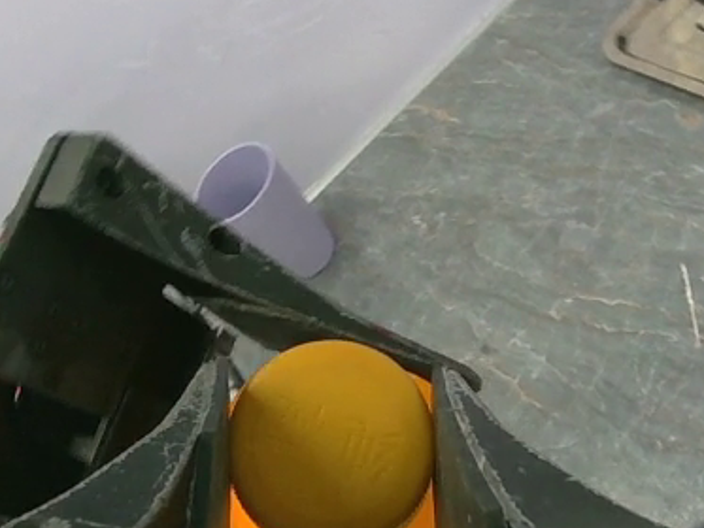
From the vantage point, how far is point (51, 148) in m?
0.181

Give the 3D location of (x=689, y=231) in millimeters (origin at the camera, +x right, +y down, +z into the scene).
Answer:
(256, -25, 557)

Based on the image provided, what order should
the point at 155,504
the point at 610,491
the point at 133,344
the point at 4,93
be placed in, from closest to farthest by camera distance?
the point at 155,504 → the point at 133,344 → the point at 610,491 → the point at 4,93

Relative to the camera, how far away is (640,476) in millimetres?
488

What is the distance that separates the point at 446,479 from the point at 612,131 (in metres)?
0.588

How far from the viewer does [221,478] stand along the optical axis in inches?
3.92

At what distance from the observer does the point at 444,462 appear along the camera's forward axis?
114mm

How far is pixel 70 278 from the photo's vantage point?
0.605ft

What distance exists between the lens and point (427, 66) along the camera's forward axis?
841 millimetres

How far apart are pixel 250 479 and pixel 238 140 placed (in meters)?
0.688

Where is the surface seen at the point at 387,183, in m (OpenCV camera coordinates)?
(0.036, -0.080, 0.745)

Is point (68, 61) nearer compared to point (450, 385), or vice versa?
point (450, 385)

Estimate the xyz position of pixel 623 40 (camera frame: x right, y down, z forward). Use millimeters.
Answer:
(250, -205, 680)

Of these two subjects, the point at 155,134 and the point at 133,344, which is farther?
the point at 155,134

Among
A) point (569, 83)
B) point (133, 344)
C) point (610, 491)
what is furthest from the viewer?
point (569, 83)

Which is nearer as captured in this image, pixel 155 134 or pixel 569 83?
pixel 569 83

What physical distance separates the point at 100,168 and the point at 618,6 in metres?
0.657

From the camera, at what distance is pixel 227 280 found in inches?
7.51

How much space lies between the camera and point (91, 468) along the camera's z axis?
19.6cm

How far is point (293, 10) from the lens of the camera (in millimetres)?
745

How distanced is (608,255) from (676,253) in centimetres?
5.0

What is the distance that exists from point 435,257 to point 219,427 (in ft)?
1.860

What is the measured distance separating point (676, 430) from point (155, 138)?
539 mm
